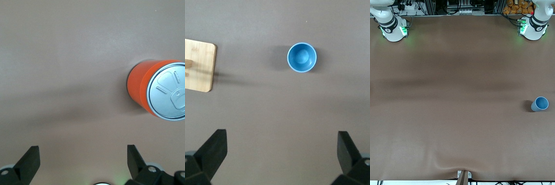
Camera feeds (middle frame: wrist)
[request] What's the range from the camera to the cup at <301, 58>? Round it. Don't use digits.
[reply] Fifty-nine centimetres.
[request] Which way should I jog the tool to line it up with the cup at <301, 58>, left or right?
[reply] Right.
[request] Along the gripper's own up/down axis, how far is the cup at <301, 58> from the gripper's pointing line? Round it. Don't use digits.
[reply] Up: six centimetres.
